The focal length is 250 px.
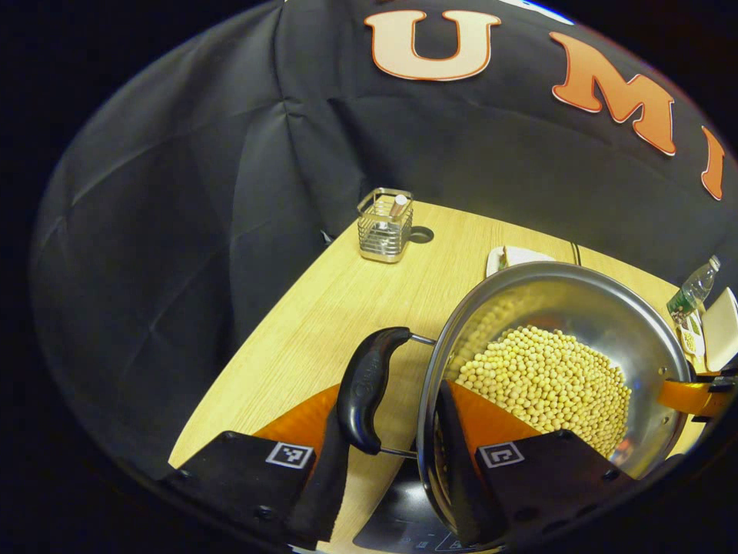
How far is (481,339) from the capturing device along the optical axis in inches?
7.23

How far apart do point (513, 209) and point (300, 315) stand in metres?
0.526

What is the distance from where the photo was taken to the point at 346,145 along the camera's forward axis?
1.885ft

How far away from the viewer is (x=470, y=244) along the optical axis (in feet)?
1.484

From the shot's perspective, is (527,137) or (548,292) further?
(527,137)

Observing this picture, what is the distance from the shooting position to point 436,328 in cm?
32.2

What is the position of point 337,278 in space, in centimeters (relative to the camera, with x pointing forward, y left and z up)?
(41.1, 5.4, -0.4)

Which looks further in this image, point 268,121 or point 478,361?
point 268,121

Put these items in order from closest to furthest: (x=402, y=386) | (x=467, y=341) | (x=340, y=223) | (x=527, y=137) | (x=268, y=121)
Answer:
(x=467, y=341) < (x=402, y=386) < (x=527, y=137) < (x=268, y=121) < (x=340, y=223)

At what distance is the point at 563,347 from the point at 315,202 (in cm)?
71.6

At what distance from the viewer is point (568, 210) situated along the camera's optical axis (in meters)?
0.407

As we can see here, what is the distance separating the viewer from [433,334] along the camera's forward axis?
31.7 cm

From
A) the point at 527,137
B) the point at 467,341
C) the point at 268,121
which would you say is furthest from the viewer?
the point at 268,121

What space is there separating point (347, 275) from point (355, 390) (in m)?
0.319

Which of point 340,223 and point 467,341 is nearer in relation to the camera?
point 467,341

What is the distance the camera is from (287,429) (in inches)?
3.25

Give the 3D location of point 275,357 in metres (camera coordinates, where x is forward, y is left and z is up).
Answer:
(0.311, 0.133, -0.126)

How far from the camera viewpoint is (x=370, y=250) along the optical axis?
1.344ft

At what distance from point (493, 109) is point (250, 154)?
0.551 metres

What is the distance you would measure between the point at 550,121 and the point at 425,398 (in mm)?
552

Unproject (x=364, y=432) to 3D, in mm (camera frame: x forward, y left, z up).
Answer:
(89, 4, -78)

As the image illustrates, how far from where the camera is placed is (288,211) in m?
0.664

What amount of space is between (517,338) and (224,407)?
374 mm
